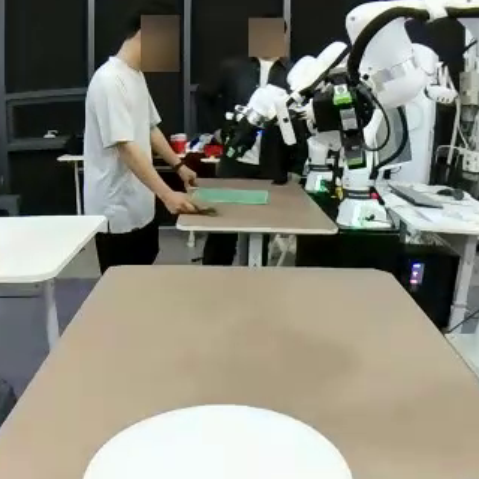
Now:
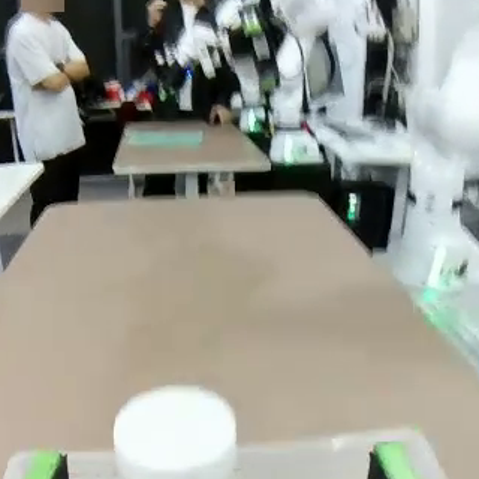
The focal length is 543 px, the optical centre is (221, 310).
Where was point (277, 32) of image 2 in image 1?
[364, 101]
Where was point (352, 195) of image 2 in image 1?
[417, 263]
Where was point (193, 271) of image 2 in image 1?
[264, 354]
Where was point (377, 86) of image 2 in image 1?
[443, 149]
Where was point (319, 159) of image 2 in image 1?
[386, 225]
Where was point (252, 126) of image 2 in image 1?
[317, 186]
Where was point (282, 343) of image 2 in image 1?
[361, 447]
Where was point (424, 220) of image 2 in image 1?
out of view
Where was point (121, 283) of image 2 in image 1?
[187, 363]
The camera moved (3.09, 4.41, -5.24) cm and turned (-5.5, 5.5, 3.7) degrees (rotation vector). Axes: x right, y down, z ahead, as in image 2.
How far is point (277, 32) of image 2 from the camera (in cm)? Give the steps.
Match in image 1: (364, 101)
Lens distortion: too large to triangulate
Depth ≈ 76.8 cm
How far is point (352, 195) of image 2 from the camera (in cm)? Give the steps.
Match in image 1: (417, 263)
Lens distortion: too large to triangulate
Depth ≈ 293.5 cm
